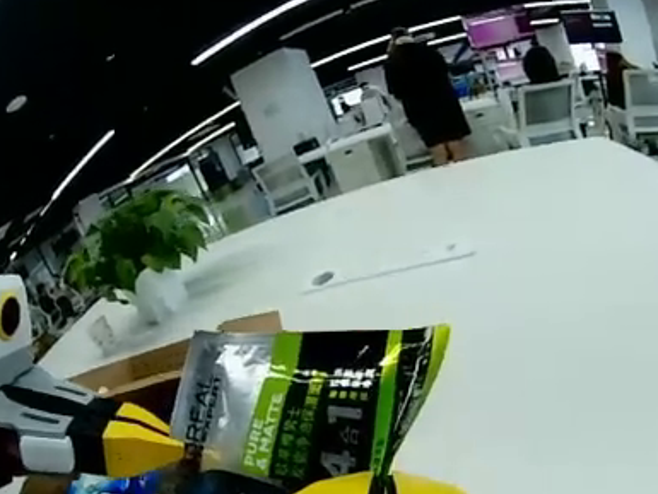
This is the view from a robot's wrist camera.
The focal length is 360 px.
Q: From where this photo was taken, how far away is the potted plant near column 149, row 243, in millimeters? Tell me briefly.
A: About 729 mm from the camera.
Q: How much farther from the camera is the long flat strip near column 388, row 267 than the white table near column 634, row 327, in millimeters? Tell me briefly.
A: By about 310 mm.
Q: I need to know which of the surface at column 624, row 212 and the surface at column 291, row 48 is farther from the camera. Answer in a sentence.
A: The farther one is the surface at column 291, row 48.
Q: Quick one: depth of the surface at column 339, row 176, in millimeters? Tell me briefly.
A: Somewhere near 3299 mm.
Q: what is the distance from camera to the surface at column 494, row 368 minus the distance to the surface at column 335, row 397
Use millimeters. Tell me briefly.
A: Close to 128 mm.
Q: Find out if the surface at column 523, row 293 is farther than 200 mm from the camera
A: Yes.
Q: How far off is the surface at column 231, row 168 from whoever took this picture, in millimeters? Answer in a sentence.
A: That's 5892 mm.
Q: Distance of the potted plant near column 149, row 243 relative to the white table near column 634, row 327, in millimeters? Answer in a sentence.
A: It's about 835 mm.
